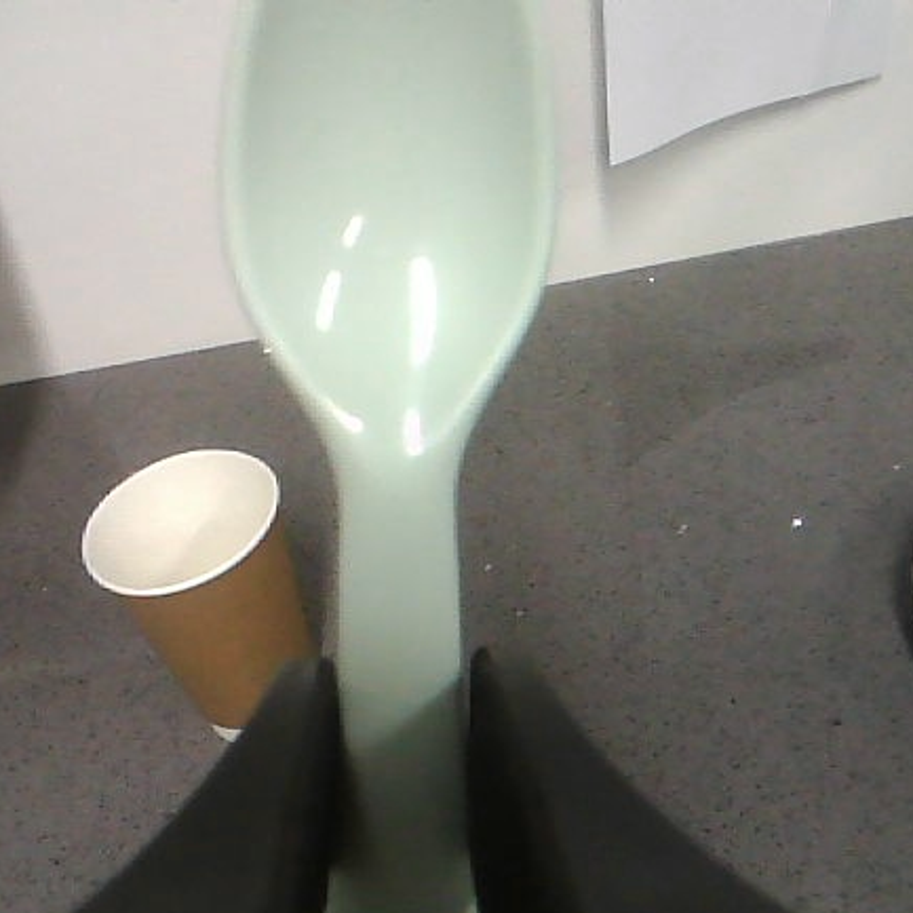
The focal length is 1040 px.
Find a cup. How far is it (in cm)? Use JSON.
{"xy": [182, 538], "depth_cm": 50.6}
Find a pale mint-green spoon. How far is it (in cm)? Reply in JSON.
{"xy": [389, 188], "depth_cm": 13.1}
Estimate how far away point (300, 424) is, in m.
0.71
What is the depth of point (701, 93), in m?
0.66
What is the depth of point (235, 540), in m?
0.50
